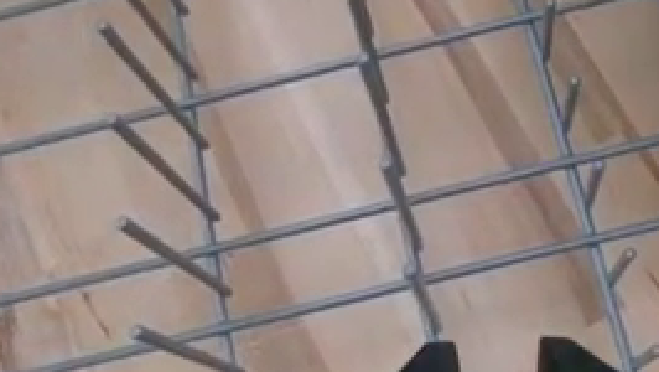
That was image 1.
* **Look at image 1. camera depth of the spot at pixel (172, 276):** 0.377 m
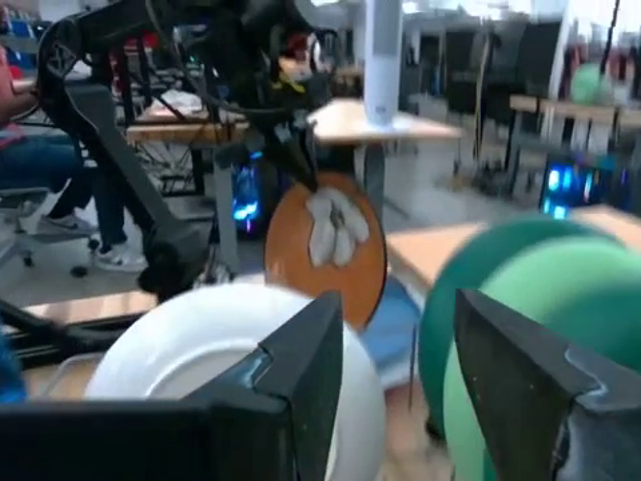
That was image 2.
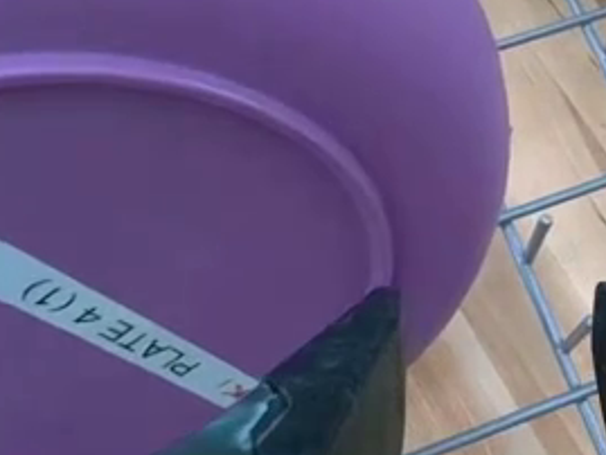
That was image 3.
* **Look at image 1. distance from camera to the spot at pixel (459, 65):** 0.380 m
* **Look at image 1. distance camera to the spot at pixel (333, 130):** 0.383 m
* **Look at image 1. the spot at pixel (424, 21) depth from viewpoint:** 0.392 m
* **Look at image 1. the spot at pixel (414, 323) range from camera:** 0.346 m
